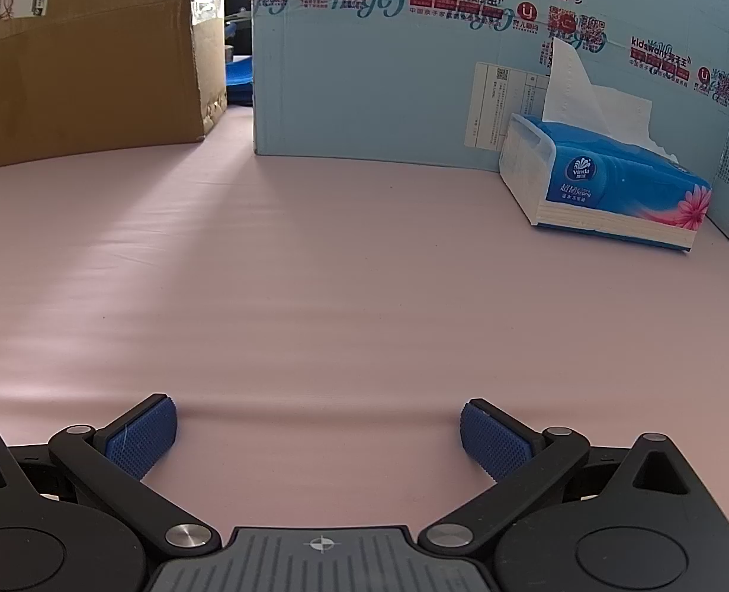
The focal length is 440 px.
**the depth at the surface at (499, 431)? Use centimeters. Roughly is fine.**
12 cm

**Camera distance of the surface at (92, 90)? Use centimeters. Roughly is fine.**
32 cm

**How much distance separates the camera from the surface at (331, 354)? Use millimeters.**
177 mm

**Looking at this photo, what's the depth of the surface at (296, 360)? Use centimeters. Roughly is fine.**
17 cm

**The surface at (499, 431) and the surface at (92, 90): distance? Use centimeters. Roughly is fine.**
42 cm

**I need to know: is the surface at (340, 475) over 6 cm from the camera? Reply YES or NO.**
YES

